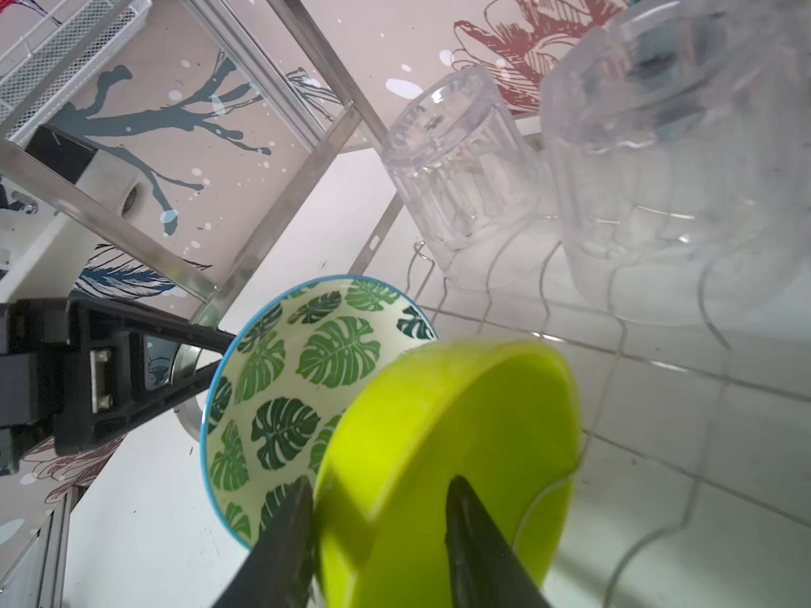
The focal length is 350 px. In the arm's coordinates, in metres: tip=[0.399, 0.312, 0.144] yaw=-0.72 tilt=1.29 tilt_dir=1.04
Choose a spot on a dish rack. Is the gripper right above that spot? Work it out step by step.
Dish rack: pixel (278, 216)
Going straight down, the gripper lands at: (378, 493)
Gap right in the picture ≈ -0.062 m
Gap up in the picture ≈ 0.154 m
Picture right, in the arm's axes = (cos(yaw), sin(yaw)) = (cos(-0.72), sin(-0.72)) = (0.752, -0.659)
Picture up, in the arm's axes = (-sin(yaw), cos(yaw)) = (0.659, 0.752)
Move = gap right × picture right + gap up × picture up = -0.062 × (0.752, -0.659) + 0.154 × (0.659, 0.752) = (0.055, 0.157) m
Target = tip + move = (0.399, 0.312) + (0.055, 0.157) = (0.454, 0.469) m
Length of the move = √(0.055² + 0.157²) = 0.166 m
Lined up (within 0.02 m)? 0.166 ≥ 0.02, so no
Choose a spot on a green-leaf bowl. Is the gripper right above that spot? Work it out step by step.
Green-leaf bowl: pixel (297, 376)
Going straight down, the gripper lands at: (378, 493)
Gap right in the picture ≈ -0.066 m
Gap up in the picture ≈ 0.070 m
Picture right, in the arm's axes = (cos(yaw), sin(yaw)) = (cos(-0.72), sin(-0.72)) = (0.752, -0.659)
Picture up, in the arm's axes = (-sin(yaw), cos(yaw)) = (0.659, 0.752)
Move = gap right × picture right + gap up × picture up = -0.066 × (0.752, -0.659) + 0.070 × (0.659, 0.752) = (-0.004, 0.096) m
Target = tip + move = (0.399, 0.312) + (-0.004, 0.096) = (0.395, 0.408) m
Length of the move = √((-0.004)² + 0.096²) = 0.096 m
Lined up (within 0.02 m)? 0.096 ≥ 0.02, so no
